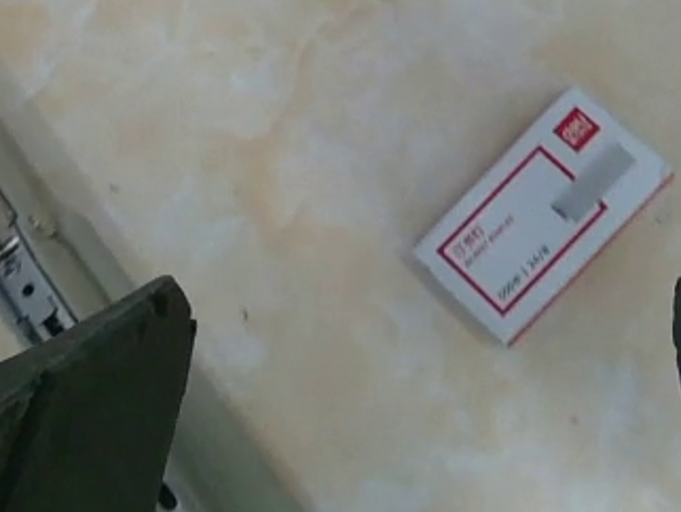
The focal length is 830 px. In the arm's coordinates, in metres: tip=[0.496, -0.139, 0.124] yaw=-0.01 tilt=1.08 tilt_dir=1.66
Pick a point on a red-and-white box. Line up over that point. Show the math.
Red-and-white box: at (559, 193)
Spot straight below the gripper: (494, 321)
Gap right in the picture ≈ 0.019 m
Gap up in the picture ≈ 0.035 m
Picture right, in the arm's axes = (cos(yaw), sin(yaw)) = (cos(-0.01), sin(-0.01)) = (1.000, -0.010)
Picture up, in the arm's axes = (-sin(yaw), cos(yaw)) = (0.010, 1.000)
Move = gap right × picture right + gap up × picture up = 0.019 × (1.000, -0.010) + 0.035 × (0.010, 1.000) = (0.019, 0.035) m
Target = tip + move = (0.496, -0.139) + (0.019, 0.035) = (0.515, -0.104) m
Length of the move = √(0.019² + 0.035²) = 0.040 m
Already lined up (within 0.02 m)? 0.040 ≥ 0.02, so no
